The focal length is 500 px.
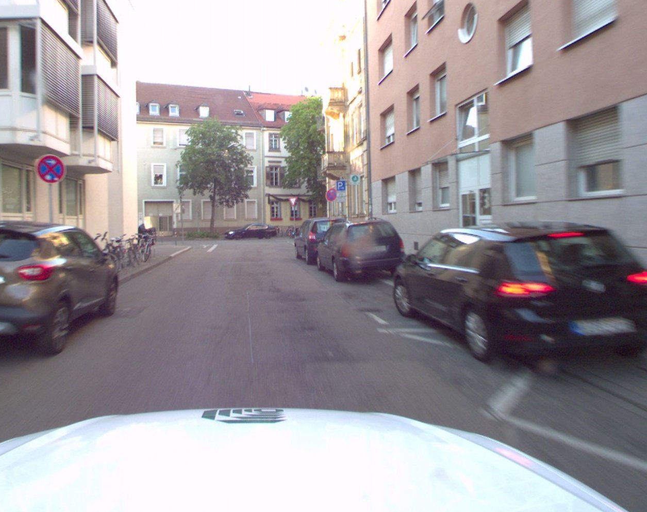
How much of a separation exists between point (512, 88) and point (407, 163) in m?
7.12

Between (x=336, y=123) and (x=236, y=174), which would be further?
(x=236, y=174)

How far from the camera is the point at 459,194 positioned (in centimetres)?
1442

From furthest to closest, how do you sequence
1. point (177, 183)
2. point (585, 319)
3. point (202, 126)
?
point (177, 183)
point (202, 126)
point (585, 319)

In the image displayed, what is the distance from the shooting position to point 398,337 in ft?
21.9

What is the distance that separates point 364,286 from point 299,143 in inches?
1597

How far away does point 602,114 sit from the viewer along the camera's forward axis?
9226 millimetres

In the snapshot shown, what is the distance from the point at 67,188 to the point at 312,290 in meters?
10.2

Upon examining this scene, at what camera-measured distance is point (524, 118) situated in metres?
11.1

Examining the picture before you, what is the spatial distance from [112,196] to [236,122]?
32270 mm

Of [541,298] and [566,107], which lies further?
[566,107]

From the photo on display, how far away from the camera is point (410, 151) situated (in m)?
17.9

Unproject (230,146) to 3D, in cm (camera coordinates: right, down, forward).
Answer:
(-848, -955, 4284)

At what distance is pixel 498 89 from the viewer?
12.0m

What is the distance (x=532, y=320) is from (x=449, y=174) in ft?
33.0

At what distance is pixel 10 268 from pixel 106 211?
16.5m

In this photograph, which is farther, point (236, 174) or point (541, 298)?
point (236, 174)

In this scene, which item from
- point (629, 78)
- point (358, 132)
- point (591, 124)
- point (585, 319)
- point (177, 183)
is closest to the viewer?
point (585, 319)

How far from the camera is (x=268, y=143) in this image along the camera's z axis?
5535 centimetres

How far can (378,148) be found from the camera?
22.0m

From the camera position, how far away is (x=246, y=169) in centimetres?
5433

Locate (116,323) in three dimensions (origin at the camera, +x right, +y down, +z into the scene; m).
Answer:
(-3.29, 1.06, 7.50)

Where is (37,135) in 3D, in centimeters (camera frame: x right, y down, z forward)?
(-664, -273, 1043)
